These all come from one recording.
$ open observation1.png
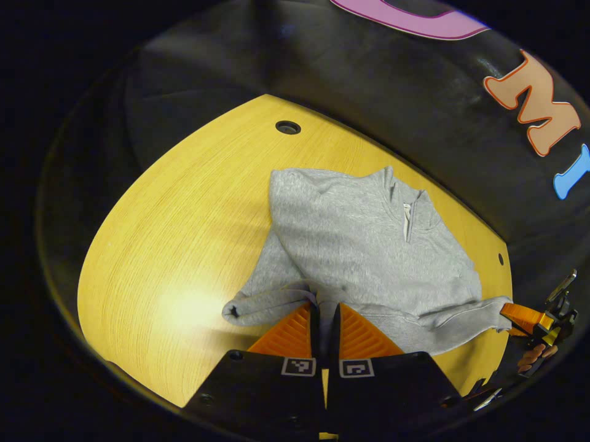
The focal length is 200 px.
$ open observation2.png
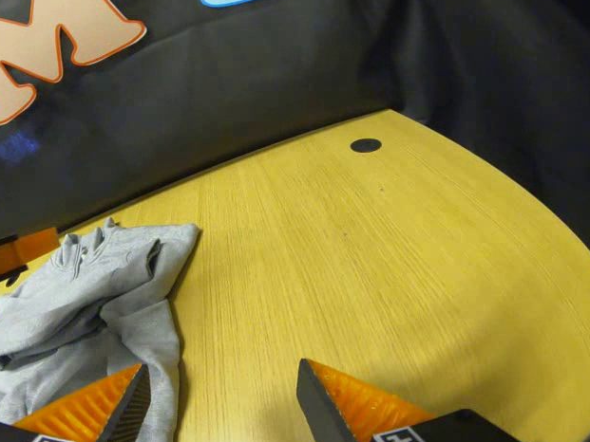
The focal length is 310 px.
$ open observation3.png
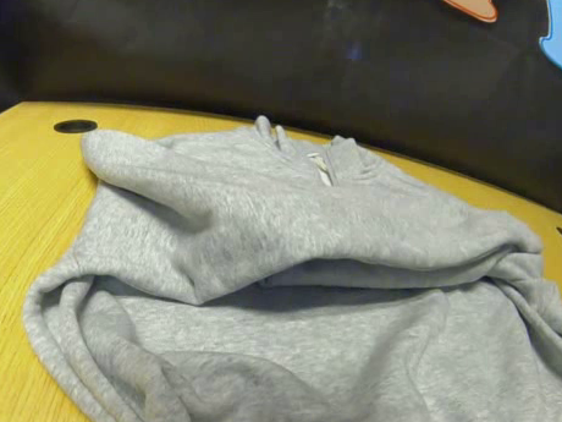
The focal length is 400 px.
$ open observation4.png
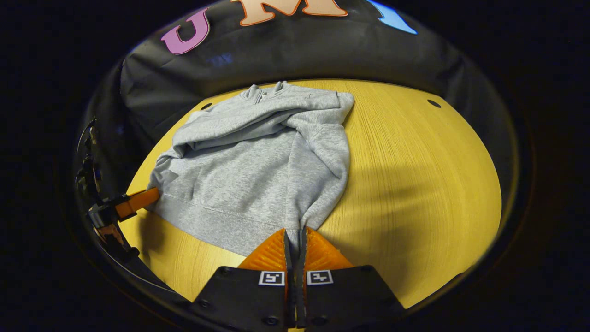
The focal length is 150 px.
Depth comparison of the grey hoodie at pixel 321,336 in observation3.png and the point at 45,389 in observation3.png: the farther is the grey hoodie at pixel 321,336 in observation3.png.
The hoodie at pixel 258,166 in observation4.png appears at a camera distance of 20.4 cm.
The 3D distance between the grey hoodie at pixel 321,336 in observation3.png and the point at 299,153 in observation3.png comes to 29.1 cm.
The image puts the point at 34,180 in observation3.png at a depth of 28.9 cm.
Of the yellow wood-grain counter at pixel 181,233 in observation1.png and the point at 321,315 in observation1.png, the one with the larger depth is the yellow wood-grain counter at pixel 181,233 in observation1.png.
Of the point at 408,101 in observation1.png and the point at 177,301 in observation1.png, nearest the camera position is the point at 177,301 in observation1.png.
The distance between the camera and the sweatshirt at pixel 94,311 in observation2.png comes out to 30.7 cm.
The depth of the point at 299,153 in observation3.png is 45.2 cm.
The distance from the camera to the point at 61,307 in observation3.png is 16.6 cm.
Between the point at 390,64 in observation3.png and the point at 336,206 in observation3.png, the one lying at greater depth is the point at 390,64 in observation3.png.
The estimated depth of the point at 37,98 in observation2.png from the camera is 39.4 cm.
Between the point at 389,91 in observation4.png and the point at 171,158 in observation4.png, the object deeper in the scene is the point at 389,91 in observation4.png.
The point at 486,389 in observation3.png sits 19.9 cm from the camera.
